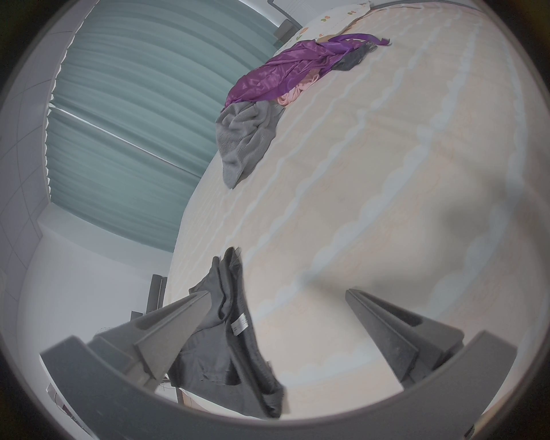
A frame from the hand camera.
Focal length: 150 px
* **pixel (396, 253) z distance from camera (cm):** 7.8
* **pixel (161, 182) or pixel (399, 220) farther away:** pixel (161, 182)
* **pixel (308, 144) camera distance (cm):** 18.9
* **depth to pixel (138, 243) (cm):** 189.9
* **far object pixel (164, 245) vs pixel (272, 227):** pixel (164, 245)
